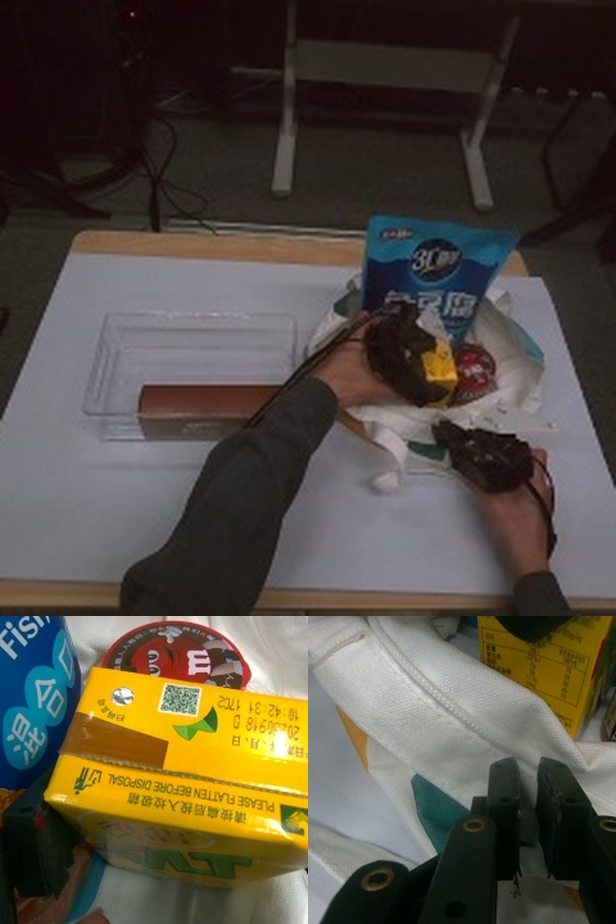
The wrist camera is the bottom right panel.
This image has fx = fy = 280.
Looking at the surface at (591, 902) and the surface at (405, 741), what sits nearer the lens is the surface at (591, 902).
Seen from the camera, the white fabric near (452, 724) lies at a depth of 95mm.
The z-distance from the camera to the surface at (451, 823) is 98mm.
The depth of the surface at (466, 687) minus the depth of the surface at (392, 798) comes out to -36mm.
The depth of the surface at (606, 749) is 94mm.
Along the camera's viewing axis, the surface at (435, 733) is 98mm out.
